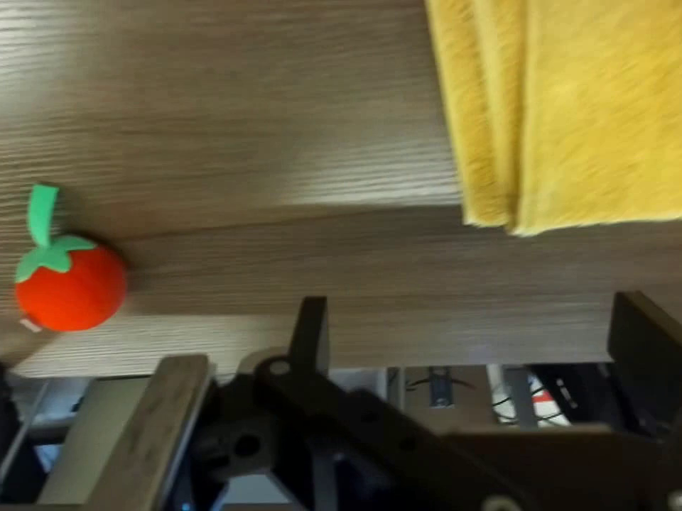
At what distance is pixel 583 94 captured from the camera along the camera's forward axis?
0.689 feet

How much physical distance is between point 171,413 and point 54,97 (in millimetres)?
201

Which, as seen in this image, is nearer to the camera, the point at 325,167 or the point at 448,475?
the point at 448,475

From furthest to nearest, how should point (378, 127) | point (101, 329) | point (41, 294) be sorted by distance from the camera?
1. point (101, 329)
2. point (41, 294)
3. point (378, 127)

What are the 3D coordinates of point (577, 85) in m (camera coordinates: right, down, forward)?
(0.097, -0.070, 0.208)

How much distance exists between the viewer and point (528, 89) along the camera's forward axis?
0.688 ft

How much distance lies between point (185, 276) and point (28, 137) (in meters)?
0.110

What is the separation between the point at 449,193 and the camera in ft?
0.858

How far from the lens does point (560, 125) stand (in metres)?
0.220

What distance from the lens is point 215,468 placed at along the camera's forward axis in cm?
10.5

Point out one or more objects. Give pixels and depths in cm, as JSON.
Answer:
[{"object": "towel", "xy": [654, 114], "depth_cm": 21.3}]

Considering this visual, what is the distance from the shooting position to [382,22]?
205 millimetres

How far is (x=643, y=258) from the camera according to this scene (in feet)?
0.912

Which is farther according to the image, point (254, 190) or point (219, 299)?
point (219, 299)

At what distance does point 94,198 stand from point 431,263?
0.186 m

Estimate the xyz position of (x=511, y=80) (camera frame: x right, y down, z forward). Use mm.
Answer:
(70, -72, 210)

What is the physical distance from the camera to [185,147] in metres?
0.257

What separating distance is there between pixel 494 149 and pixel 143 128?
163 millimetres
